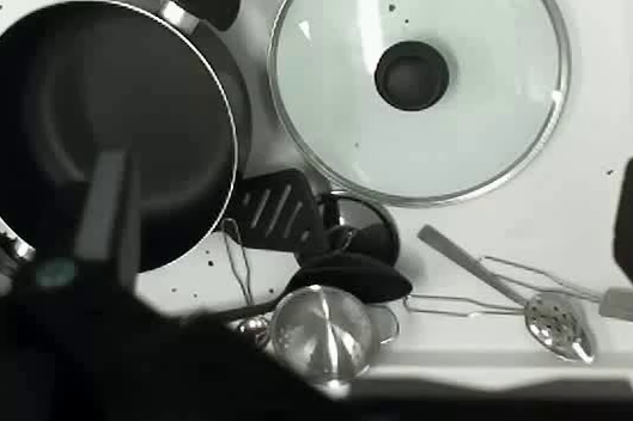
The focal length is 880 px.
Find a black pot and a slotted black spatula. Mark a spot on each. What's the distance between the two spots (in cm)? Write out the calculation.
Black pot: pixel (114, 97), depth ≈ 84.7 cm
Slotted black spatula: pixel (280, 212), depth ≈ 80.6 cm
Gap in the image plane ≈ 18.9 cm
Depth gap = 84.7 − 80.6 = 4.1 cm
Distance = √(gap in the image plane² + depth gap²) = √(18.9² + 4.1²) = 19.3 cm
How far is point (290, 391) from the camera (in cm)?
8.9
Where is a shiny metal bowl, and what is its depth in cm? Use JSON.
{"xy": [324, 333], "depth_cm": 75.3}
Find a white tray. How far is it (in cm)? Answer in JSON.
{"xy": [627, 13], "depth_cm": 69.4}
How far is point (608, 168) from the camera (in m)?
0.731
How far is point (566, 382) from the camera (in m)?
0.779
